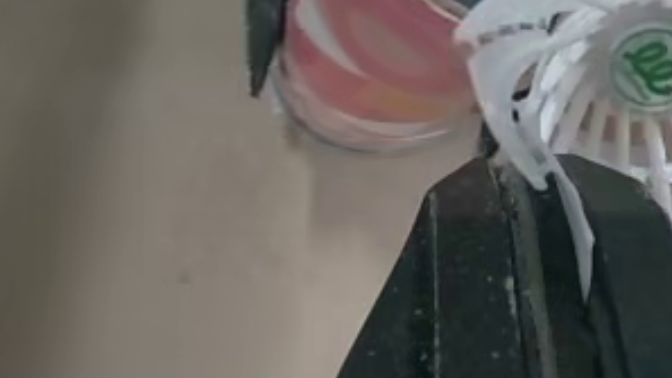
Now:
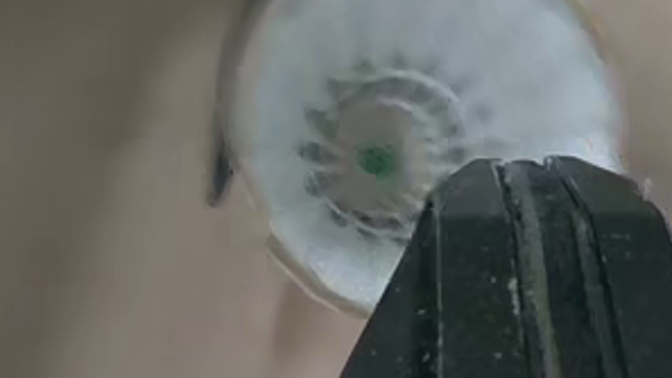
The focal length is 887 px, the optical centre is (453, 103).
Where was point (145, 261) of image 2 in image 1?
[158, 190]
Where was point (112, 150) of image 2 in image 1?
[108, 77]
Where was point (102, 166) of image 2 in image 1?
[100, 94]
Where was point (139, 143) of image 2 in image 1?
[137, 69]
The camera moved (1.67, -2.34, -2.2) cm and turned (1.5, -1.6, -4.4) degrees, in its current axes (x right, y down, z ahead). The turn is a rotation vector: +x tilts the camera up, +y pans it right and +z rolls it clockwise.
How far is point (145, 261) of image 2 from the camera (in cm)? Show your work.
Match in image 1: (158, 190)
Lens distortion: small
Without the rotation = (158, 190) rotated by (-1.5, 1.6, 4.4) degrees = (178, 191)
Shift in y = 191 - 261 = -70 px
Pixels from centre = 191 - 103 = 88 px
Depth = (focal length · move down - pixels from centre · move ahead) / shift = (887 · (-2.34) - 88 · (-2.2)) / (-70) = (-2075.58 - (-193.6)) / (-70) = -1881.98 / (-70) = 26.9 cm
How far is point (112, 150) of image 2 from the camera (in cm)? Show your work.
Match in image 1: (108, 77)
Lens distortion: small
Without the rotation = (108, 77) rotated by (-1.5, 1.6, 4.4) degrees = (139, 75)
Shift in y = 75 - 150 = -75 px
Pixels from centre = 75 - 103 = -28 px
Depth = (focal length · move down - pixels from centre · move ahead) / shift = (887 · (-2.34) - (-28) · (-2.2)) / (-75) = (-2075.58 - 61.6) / (-75) = -2137.18 / (-75) = 28.5 cm
